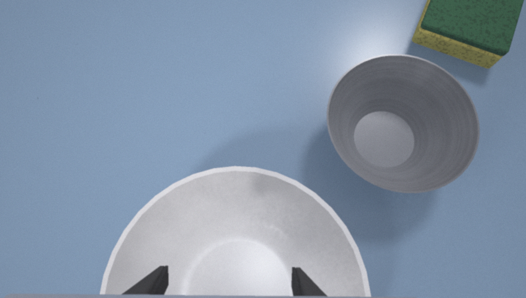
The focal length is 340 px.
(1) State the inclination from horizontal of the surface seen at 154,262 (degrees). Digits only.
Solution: 43
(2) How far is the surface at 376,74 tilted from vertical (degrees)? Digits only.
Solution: 33
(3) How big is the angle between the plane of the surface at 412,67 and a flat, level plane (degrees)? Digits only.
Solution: 59
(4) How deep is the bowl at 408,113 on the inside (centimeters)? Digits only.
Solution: 3.8
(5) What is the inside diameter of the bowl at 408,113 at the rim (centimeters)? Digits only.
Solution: 9.4
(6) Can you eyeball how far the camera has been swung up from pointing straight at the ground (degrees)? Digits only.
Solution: 18
